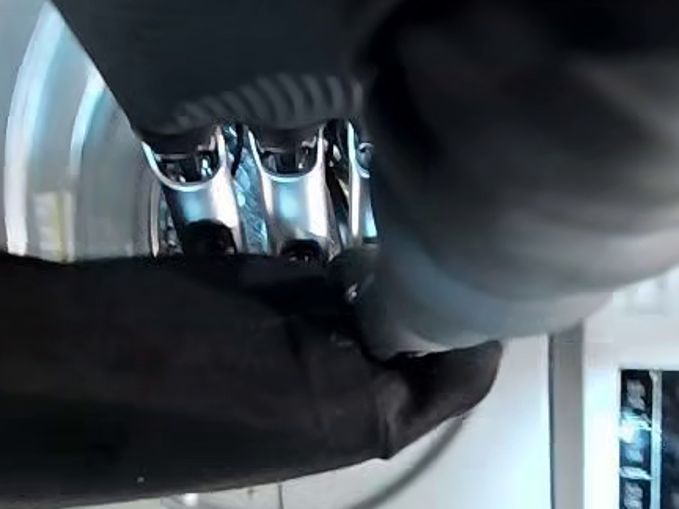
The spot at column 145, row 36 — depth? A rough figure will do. 3 in.
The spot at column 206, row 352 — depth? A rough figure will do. 4 in.
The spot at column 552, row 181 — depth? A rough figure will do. 2 in.
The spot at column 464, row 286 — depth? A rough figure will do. 3 in.
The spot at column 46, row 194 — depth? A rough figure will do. 16 in.
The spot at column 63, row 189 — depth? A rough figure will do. 16 in.
